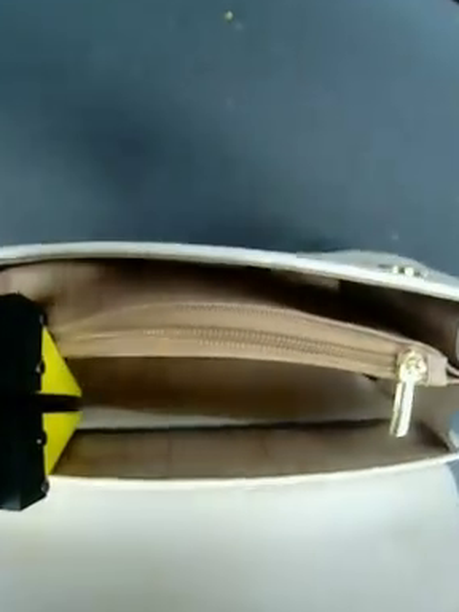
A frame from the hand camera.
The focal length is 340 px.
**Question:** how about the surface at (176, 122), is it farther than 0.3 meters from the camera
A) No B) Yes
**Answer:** A

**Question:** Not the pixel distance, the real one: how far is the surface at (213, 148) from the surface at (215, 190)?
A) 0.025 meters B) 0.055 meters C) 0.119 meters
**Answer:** A

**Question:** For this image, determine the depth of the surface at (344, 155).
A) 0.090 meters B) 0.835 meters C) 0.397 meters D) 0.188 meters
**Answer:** D

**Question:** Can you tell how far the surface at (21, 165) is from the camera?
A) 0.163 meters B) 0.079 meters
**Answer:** A

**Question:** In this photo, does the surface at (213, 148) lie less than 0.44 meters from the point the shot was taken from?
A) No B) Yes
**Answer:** B

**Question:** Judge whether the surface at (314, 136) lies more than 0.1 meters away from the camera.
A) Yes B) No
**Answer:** A

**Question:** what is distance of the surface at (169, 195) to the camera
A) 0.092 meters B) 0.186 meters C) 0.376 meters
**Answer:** B

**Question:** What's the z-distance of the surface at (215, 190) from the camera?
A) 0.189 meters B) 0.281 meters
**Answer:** A

